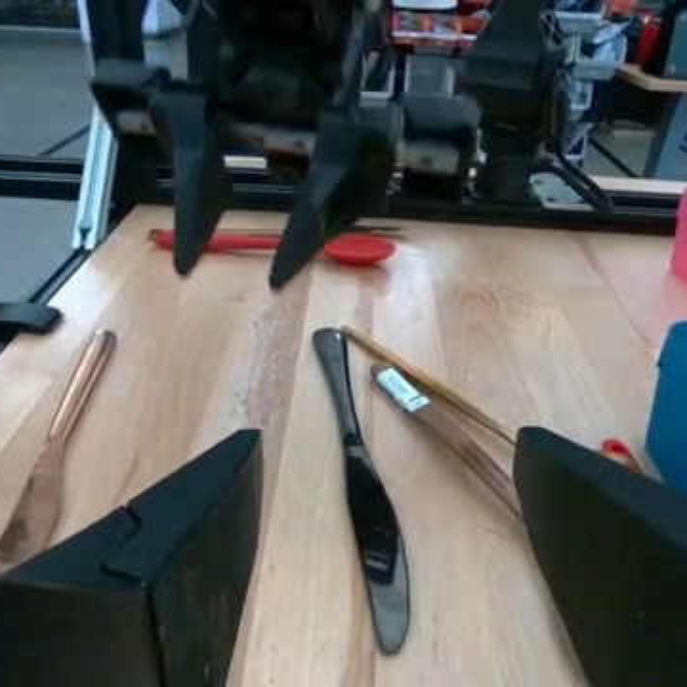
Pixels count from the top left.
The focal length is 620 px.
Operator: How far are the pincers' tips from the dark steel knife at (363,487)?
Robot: About 191 mm from the dark steel knife at (363,487).
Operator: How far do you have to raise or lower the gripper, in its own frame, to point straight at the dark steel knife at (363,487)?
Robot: The up/down offset of the dark steel knife at (363,487) from the tool axis, in gripper coordinates, is 110 mm down.
